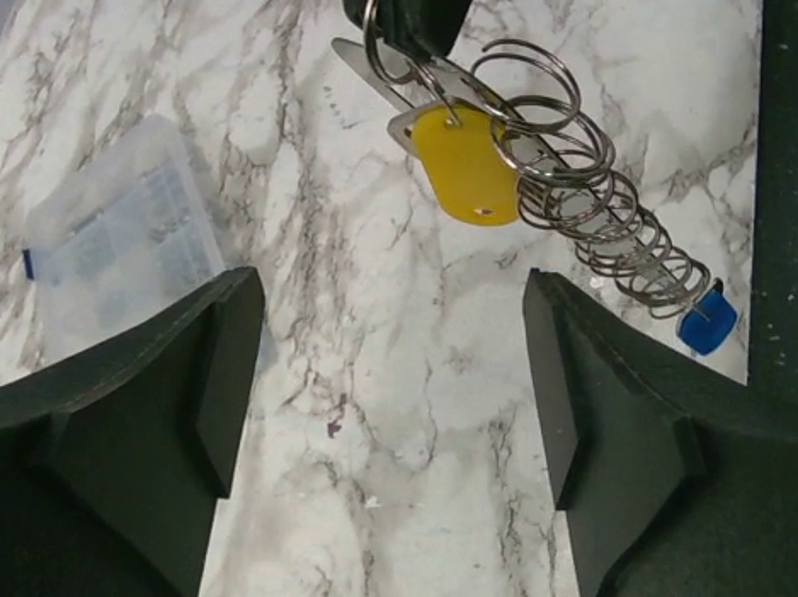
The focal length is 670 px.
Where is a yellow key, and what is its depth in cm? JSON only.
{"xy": [468, 169], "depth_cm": 14.4}
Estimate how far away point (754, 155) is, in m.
0.335
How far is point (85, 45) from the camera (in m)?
0.611
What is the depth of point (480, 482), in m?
0.331
